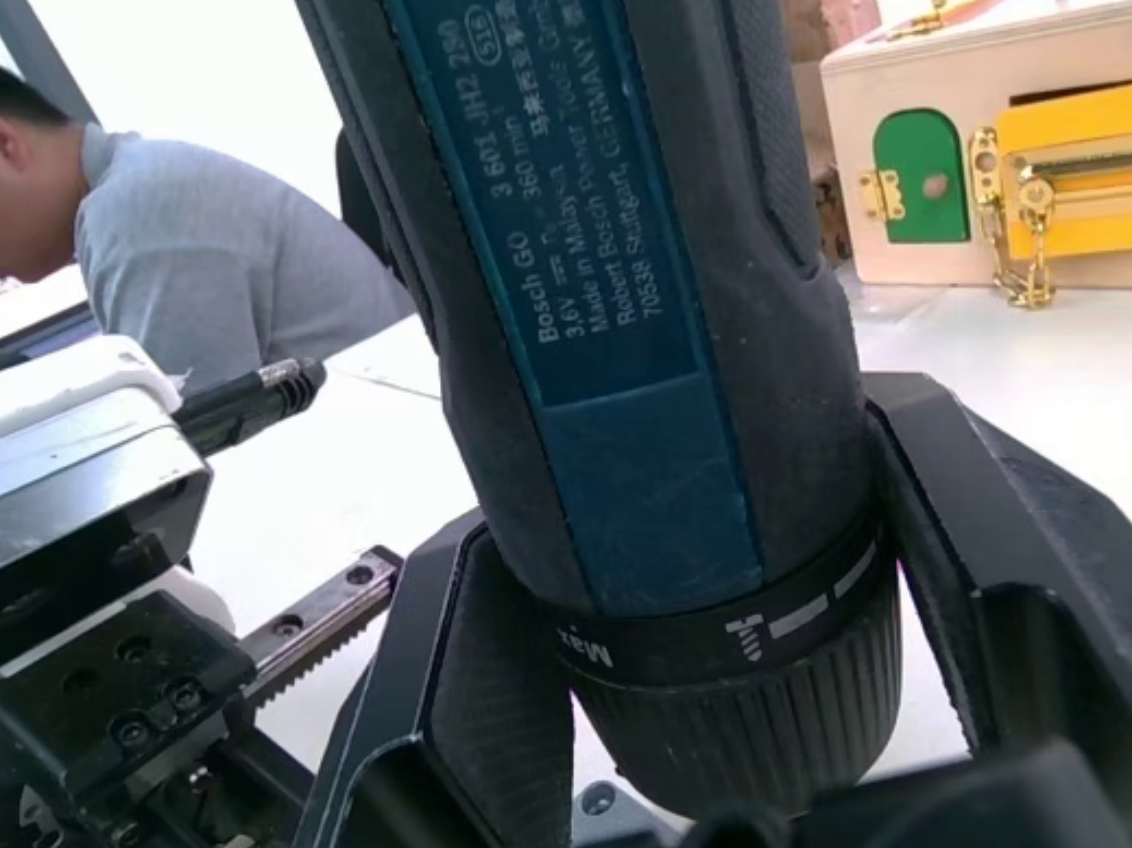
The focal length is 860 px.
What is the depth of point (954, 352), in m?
0.375
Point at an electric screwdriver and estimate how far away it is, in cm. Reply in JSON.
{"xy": [566, 97], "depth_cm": 5.7}
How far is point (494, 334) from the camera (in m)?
0.063
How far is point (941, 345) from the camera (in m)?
0.382
